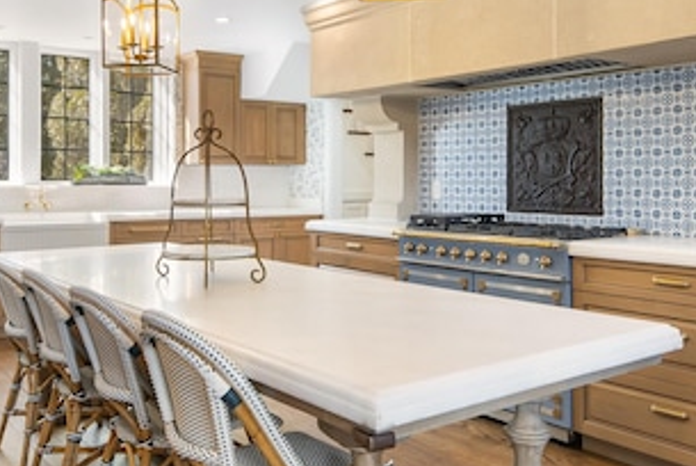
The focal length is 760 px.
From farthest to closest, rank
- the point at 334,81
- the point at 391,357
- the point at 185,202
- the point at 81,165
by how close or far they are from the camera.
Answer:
the point at 81,165 > the point at 334,81 > the point at 185,202 > the point at 391,357

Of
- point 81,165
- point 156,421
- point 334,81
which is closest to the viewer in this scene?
point 156,421

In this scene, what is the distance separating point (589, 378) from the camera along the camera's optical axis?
5.33 feet

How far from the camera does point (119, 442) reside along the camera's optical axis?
2.30m

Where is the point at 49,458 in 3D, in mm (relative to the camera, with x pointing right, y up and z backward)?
(-1252, -938, -3137)

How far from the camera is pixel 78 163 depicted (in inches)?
252

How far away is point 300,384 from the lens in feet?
4.58

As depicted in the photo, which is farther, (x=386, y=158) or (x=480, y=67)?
(x=386, y=158)

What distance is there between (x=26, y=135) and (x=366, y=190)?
2.97 meters

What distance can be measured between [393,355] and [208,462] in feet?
1.55

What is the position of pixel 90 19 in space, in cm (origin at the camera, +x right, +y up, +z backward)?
(-186, 154, -535)

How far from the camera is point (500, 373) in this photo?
56.2 inches

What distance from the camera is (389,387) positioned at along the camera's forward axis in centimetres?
128

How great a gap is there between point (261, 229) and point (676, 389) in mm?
4222

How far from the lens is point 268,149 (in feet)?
23.0

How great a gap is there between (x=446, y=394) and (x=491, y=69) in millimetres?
2624

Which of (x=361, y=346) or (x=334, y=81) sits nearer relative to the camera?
(x=361, y=346)

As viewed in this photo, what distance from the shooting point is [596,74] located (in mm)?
3788

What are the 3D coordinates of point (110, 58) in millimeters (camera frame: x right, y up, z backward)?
(-1041, 765, -3254)

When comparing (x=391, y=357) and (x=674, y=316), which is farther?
(x=674, y=316)

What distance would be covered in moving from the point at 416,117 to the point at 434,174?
38 centimetres

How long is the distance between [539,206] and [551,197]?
86 millimetres

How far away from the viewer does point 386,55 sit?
425 centimetres
